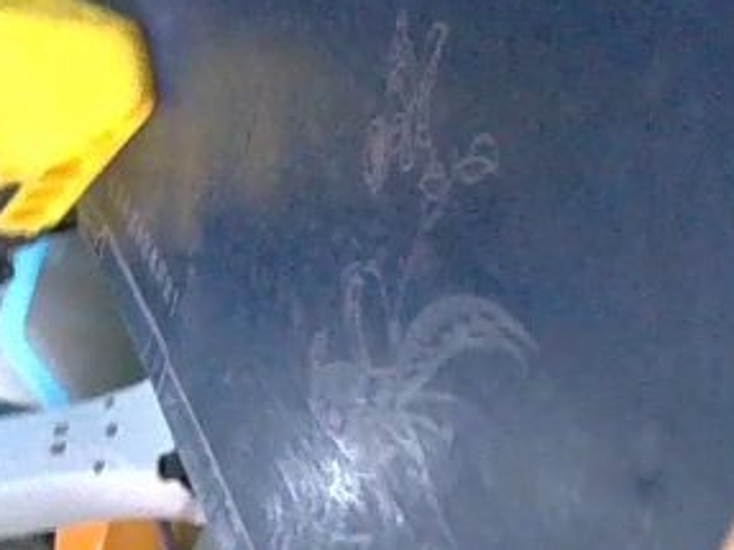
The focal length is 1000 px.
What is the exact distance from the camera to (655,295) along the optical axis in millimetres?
65

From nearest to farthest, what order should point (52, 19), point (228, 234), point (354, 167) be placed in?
1. point (354, 167)
2. point (228, 234)
3. point (52, 19)

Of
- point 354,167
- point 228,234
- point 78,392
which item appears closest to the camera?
point 354,167

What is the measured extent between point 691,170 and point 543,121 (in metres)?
0.02

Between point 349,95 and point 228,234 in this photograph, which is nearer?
point 349,95

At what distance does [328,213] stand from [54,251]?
0.69 m

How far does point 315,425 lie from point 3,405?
2.396 feet

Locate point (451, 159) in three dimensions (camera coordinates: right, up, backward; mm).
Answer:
(8, 10, -90)

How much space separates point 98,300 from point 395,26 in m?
0.72

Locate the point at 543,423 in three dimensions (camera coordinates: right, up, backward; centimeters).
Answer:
(1.4, -1.2, -7.7)

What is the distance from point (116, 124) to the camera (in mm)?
187

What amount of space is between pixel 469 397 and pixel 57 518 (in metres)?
0.46

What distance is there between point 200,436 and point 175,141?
0.05 meters

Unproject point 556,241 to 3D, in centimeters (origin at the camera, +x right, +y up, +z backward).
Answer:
(1.4, 0.2, -7.6)

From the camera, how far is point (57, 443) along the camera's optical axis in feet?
1.60

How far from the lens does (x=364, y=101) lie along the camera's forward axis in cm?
10.6

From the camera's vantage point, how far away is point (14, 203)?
204 millimetres

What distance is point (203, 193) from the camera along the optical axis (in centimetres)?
15.8

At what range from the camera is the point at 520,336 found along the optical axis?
0.08m

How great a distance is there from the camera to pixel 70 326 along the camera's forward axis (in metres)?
0.79

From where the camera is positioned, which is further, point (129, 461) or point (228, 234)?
point (129, 461)

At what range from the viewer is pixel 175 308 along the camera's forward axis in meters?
0.17

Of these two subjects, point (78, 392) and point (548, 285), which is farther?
point (78, 392)
